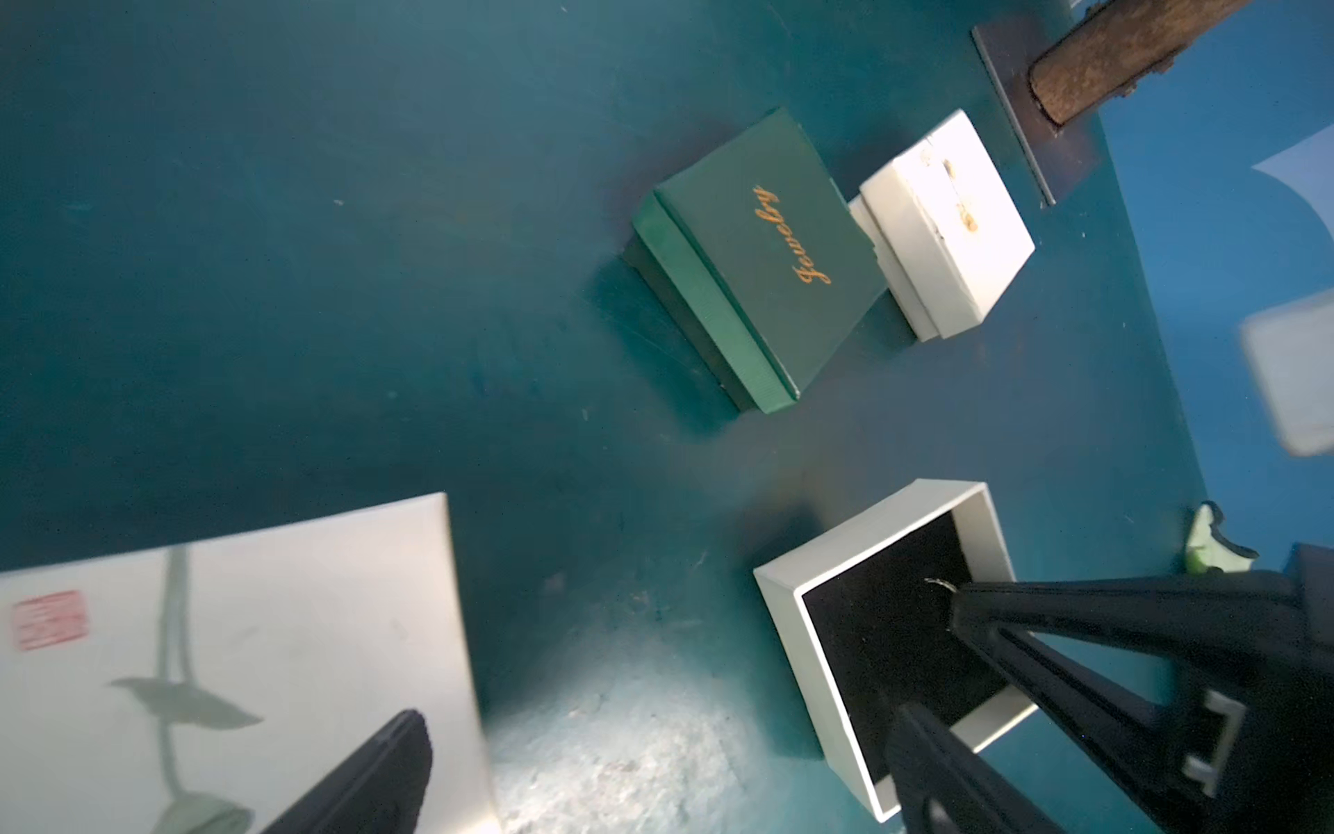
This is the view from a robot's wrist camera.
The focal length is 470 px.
- How much distance lies between the green leaf drawing near (x=178, y=702) and the dark green box near (x=752, y=256), point to point, in inches? A rough figure will do.
- 7 inches.
- the green leaf drawing near (x=178, y=702) vs the small white box near (x=938, y=201), which is further away
- The small white box.
- will need to grip the dark green box near (x=752, y=256), how wide is it
In inches, please. A rough figure will do.
- 3 inches.
